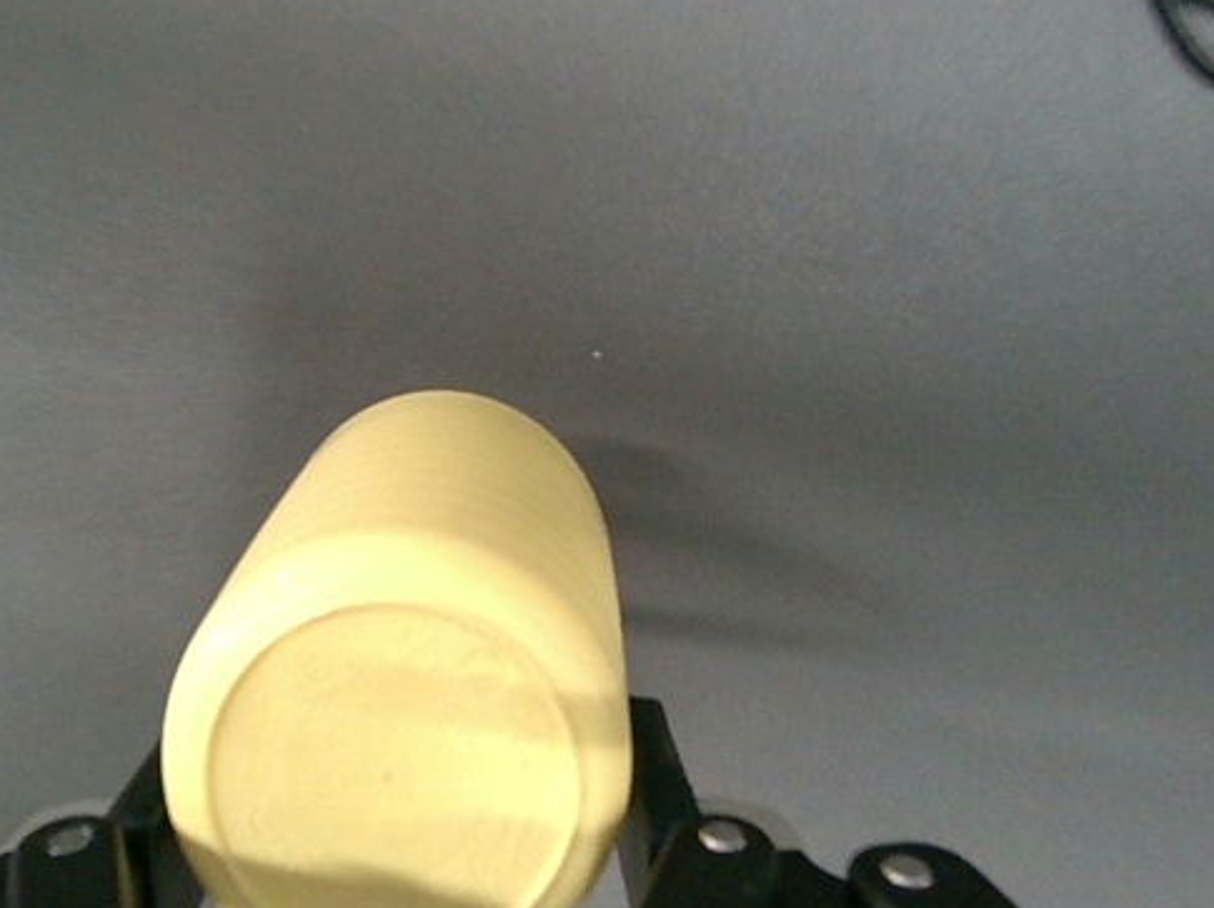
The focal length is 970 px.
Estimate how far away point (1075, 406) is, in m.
0.235
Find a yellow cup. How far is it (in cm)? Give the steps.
Position in the image: (399, 719)
Edge pixels: (227, 580), (620, 821)
Apparent size = √((620 - 227)² + (821 - 580)²) = 461 px
True size ≈ 5.8 cm
Depth = focal length × true size / apparent size = 970 × 5.8 / 461 = 12.2 cm
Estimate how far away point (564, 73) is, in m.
0.236
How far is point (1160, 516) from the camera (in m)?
0.235
